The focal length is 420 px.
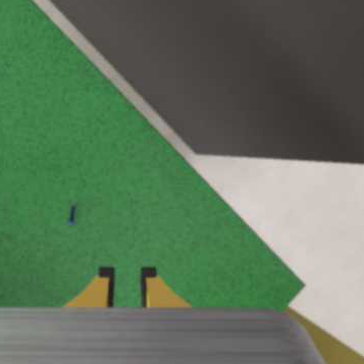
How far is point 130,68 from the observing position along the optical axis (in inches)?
42.03

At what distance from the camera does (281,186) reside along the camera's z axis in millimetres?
1374

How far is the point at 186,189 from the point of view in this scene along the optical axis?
447 millimetres

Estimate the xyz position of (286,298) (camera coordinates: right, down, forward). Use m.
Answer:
(0.116, 0.131, 0.495)

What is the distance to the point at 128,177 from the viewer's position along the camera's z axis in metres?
0.426

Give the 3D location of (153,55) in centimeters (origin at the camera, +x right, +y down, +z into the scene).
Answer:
(-6.1, -26.6, 87.3)

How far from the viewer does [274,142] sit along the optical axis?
30.83 inches

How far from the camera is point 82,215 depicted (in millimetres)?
415

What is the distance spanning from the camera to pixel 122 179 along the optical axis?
0.425 m

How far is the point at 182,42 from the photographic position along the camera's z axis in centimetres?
72.2

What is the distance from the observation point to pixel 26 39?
0.384m
